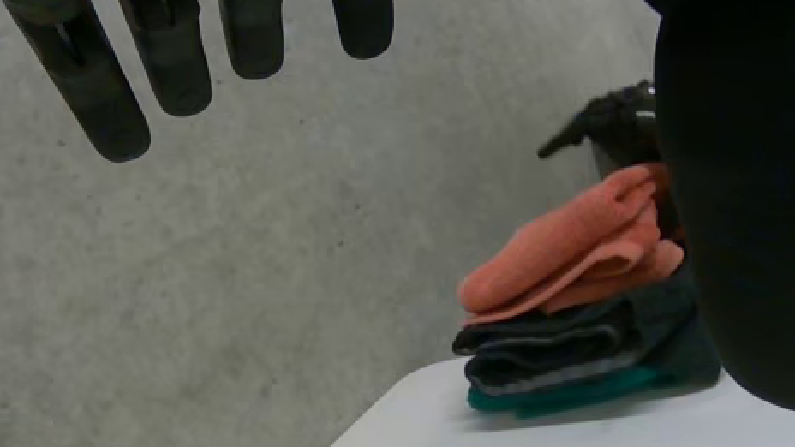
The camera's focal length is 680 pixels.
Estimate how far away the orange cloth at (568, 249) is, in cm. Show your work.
Actual span ≈ 8.2 cm
Opposite edges: (556, 211), (585, 302)
Apparent span = √((585 − 556)² + (302 − 211)²) = 96 px
Depth = focal length × actual span / apparent span = 680 × 8.2 / 96 = 58.1 cm
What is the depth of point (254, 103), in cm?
88.5
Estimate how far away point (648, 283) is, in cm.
54.7
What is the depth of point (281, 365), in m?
0.820
